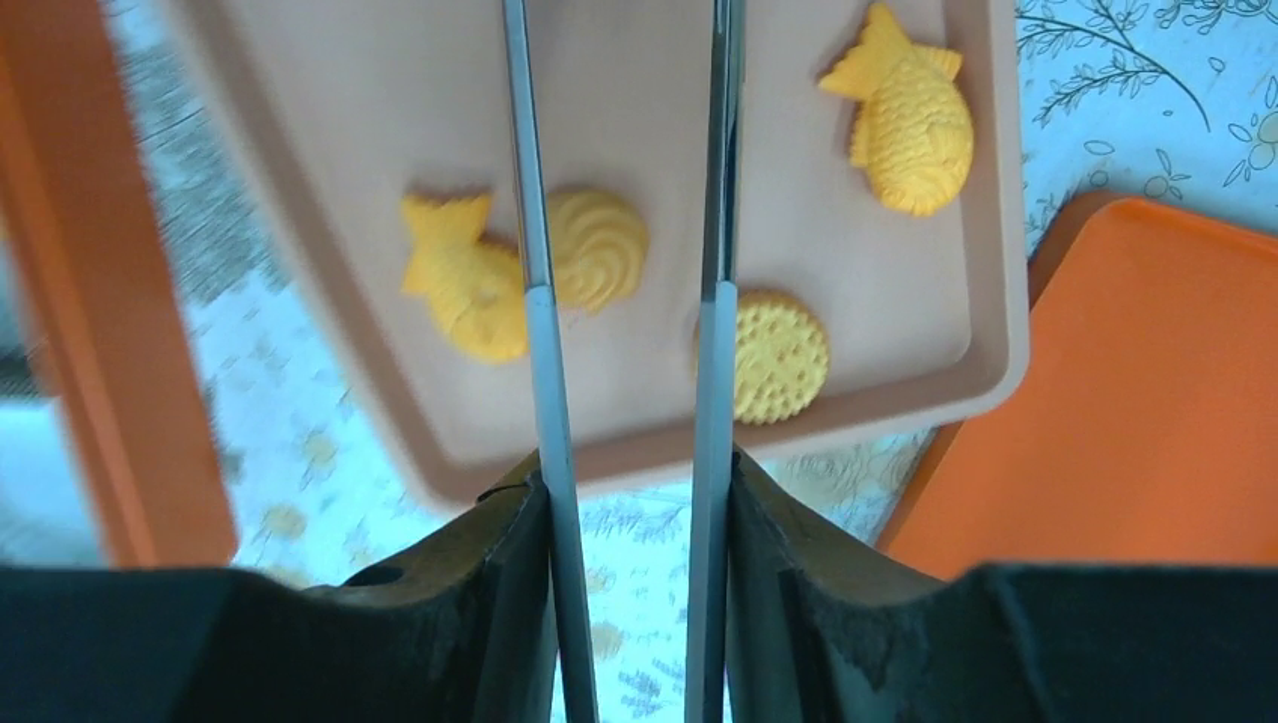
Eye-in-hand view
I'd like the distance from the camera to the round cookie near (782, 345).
~22.5 centimeters
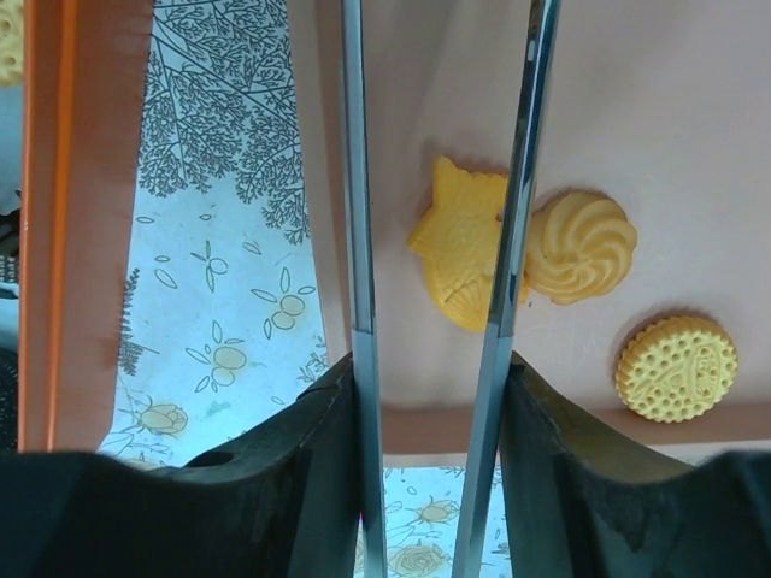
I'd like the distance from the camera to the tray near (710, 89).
~17.1 centimeters
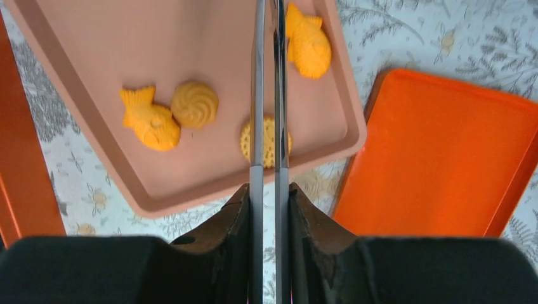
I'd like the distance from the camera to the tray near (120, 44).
~22.7 centimeters
